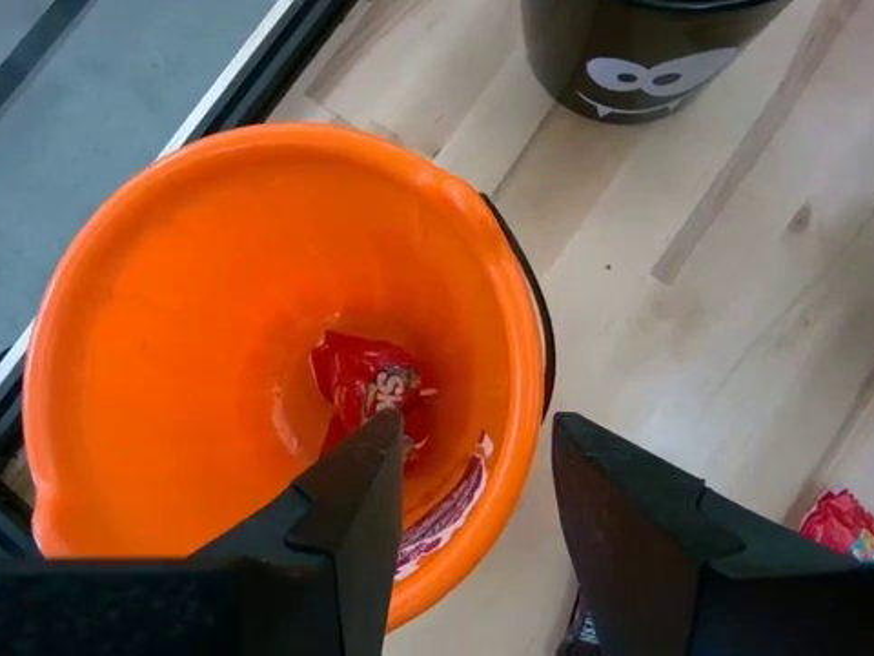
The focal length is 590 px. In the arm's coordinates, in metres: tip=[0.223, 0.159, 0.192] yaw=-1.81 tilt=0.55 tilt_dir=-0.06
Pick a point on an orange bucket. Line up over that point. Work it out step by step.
Orange bucket: pixel (150, 274)
Spot straight below the gripper: (487, 441)
Gap right in the image: about -0.124 m
Gap up in the image: about 0.062 m
Image right, in the arm's axes = (cos(yaw), sin(yaw)) = (cos(-1.81), sin(-1.81)) = (-0.237, -0.972)
Image up, in the arm's axes = (-sin(yaw), cos(yaw)) = (0.972, -0.237)
Move = gap right * image right + gap up * image up = -0.124 * (-0.237, -0.972) + 0.062 * (0.972, -0.237) = (0.090, 0.106) m
Goal = tip + move = (0.223, 0.159) + (0.090, 0.106) = (0.313, 0.265) m
Length of the move = sqrt(0.090^2 + 0.106^2) = 0.139 m
Already lined up (within 0.02 m)? 0.139 >= 0.02, so no
